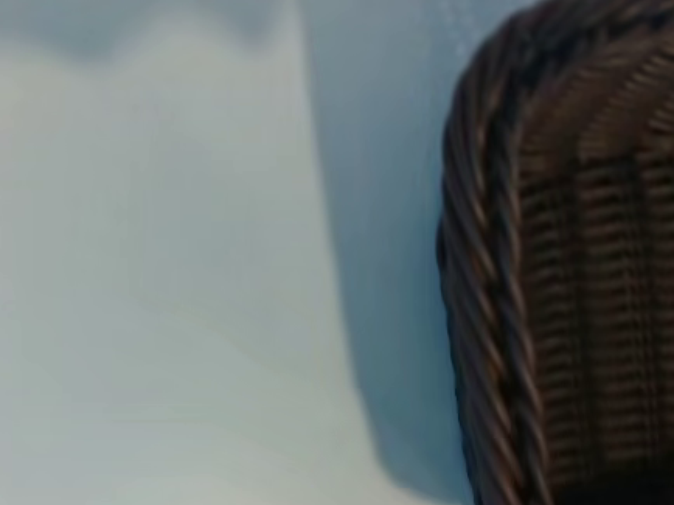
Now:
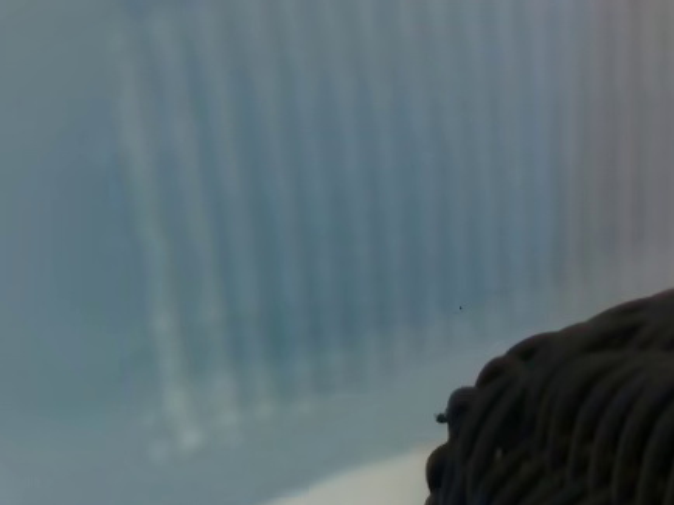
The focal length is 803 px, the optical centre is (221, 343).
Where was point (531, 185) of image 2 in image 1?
out of view
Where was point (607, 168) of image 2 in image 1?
out of view
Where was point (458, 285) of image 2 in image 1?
out of view
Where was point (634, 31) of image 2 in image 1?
out of view
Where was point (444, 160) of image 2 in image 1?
out of view
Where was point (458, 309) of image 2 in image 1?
out of view
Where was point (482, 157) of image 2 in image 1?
out of view
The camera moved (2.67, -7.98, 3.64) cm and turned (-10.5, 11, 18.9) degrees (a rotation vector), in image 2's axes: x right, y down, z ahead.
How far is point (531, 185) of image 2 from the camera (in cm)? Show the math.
Same point in image 1: out of view, so can't triangulate
Estimated depth ≈ 19.4 cm
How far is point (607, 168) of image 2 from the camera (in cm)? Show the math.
Same point in image 1: out of view, so can't triangulate
Estimated depth ≈ 20.1 cm
